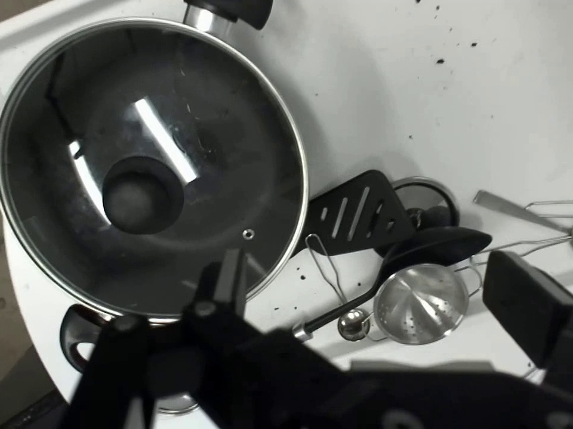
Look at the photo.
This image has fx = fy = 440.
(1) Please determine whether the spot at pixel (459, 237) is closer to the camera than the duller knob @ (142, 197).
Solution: no
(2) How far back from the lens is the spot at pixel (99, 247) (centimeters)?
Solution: The depth is 42.7 centimeters.
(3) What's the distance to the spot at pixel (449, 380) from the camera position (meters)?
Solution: Its depth is about 0.094 meters.
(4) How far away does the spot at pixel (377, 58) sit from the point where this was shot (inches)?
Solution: It's 15.9 inches away.
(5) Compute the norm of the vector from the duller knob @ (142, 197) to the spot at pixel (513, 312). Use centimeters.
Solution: 23.2 centimeters or so.
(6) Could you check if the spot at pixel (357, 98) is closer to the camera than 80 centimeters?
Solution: yes
